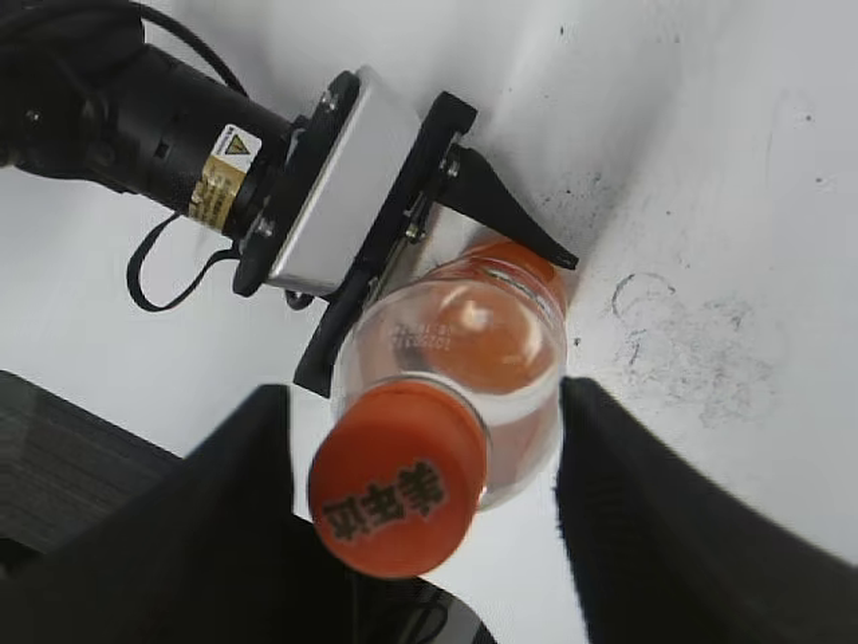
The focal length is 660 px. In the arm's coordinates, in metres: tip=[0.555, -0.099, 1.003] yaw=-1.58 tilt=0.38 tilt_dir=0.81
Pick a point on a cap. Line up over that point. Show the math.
Cap: at (397, 479)
Going straight down, the gripper lands at: (425, 434)
Gap right in the picture ≈ 0.000 m
Gap up in the picture ≈ 0.000 m
Picture right, in the arm's axes = (cos(yaw), sin(yaw)) = (cos(-1.58), sin(-1.58)) = (-0.009, -1.000)
Picture up, in the arm's axes = (-sin(yaw), cos(yaw)) = (1.000, -0.009)
Move = gap right × picture right + gap up × picture up = 0.000 × (-0.009, -1.000) + 0.000 × (1.000, -0.009) = (0.000, 0.000) m
Goal = tip + move = (0.555, -0.099) + (0.000, 0.000) = (0.555, -0.099) m
Length of the move = √(0.000² + 0.000²) = 0.000 m
Lined up already (within 0.02 m)? 0.000 < 0.02, so yes
